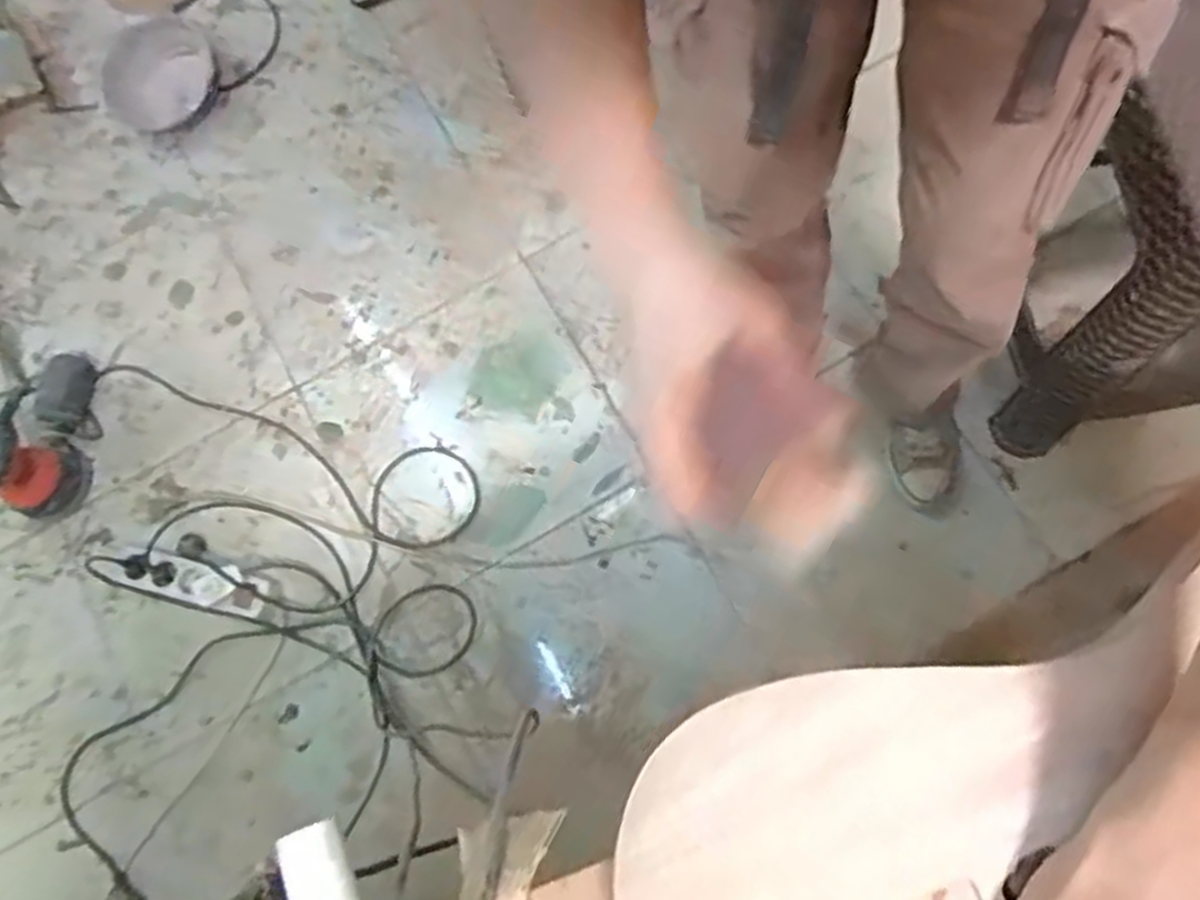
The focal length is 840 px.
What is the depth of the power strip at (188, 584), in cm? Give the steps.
Endpoints: (86, 564), (262, 600)
Actual size ≈ 25.3 cm
Size in the image = √((262 - 86)² + (600 - 564)²) = 180 px
Distance from the camera = focal length · actual size / size in the image = 840 · 25.3 / 180 = 118.1 cm
